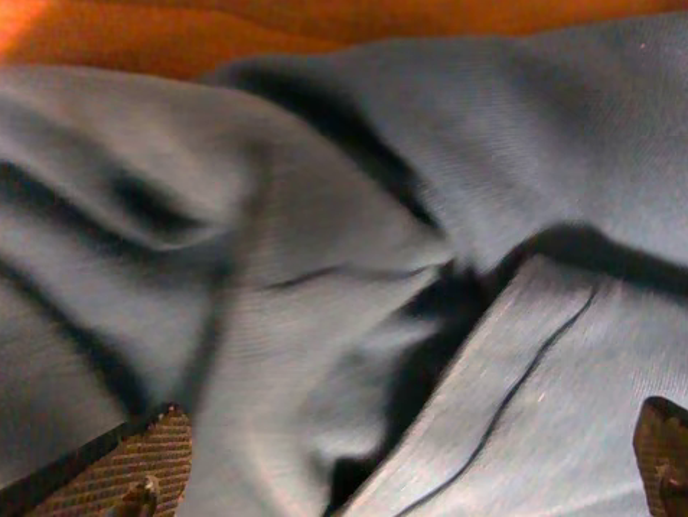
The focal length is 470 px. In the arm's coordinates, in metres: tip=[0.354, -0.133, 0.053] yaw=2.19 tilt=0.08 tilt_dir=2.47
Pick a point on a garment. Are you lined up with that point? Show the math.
Garment: at (401, 249)
Going straight down, the gripper lands at: (386, 284)
Gap right in the image ≈ 0.005 m
Gap up in the image ≈ 0.012 m
Image right, in the arm's axes = (cos(yaw), sin(yaw)) = (cos(2.19), sin(2.19)) = (-0.580, 0.814)
Image up, in the arm's axes = (-sin(yaw), cos(yaw)) = (-0.814, -0.580)
Move = gap right * image right + gap up * image up = 0.005 * (-0.580, 0.814) + 0.012 * (-0.814, -0.580) = (-0.013, -0.003) m
Target = tip + move = (0.354, -0.133) + (-0.013, -0.003) = (0.341, -0.136) m
Distance to move = sqrt((-0.013)^2 + (-0.003)^2) = 0.013 m
Lined up (within 0.02 m)? 0.013 < 0.02, so yes
